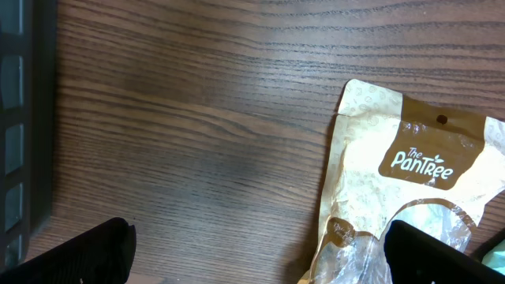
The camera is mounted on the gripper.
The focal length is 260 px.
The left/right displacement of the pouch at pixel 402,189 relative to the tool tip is 0.118 m right.
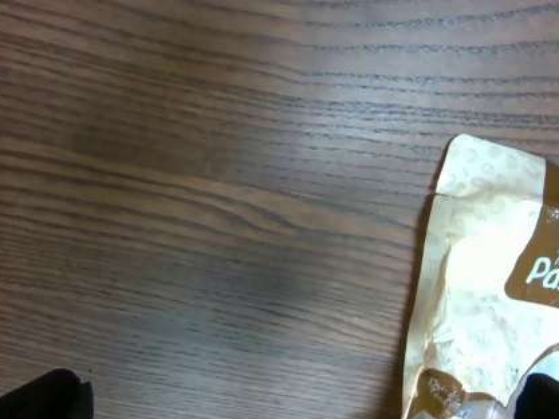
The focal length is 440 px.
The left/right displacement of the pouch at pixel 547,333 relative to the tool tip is 0.120 m right.
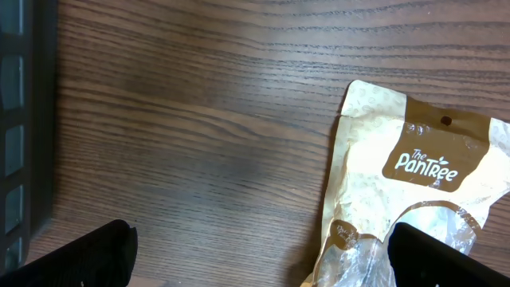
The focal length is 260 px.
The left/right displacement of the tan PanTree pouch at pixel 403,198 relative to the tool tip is 0.117 m right.
